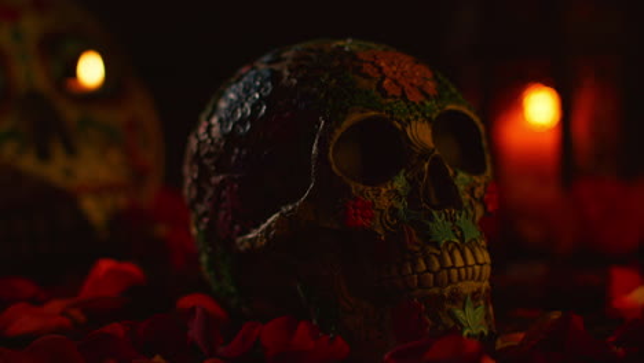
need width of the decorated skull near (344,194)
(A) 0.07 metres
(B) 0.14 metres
(B)
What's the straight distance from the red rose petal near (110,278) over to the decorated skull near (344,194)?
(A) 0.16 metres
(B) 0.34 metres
(A)
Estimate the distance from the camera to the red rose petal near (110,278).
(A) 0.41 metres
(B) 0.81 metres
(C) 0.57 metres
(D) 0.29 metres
(C)
